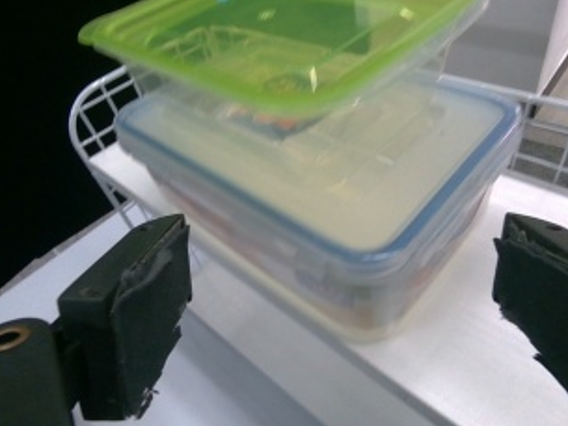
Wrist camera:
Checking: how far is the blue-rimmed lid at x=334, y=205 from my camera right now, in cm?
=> 15.8
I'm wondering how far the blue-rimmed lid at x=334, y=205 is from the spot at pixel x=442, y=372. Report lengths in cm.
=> 8.6
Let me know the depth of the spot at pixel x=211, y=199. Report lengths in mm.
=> 193
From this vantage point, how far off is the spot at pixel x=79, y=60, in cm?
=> 105.6
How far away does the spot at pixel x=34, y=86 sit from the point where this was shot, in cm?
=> 100.5
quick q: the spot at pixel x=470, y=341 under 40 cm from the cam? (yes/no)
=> yes
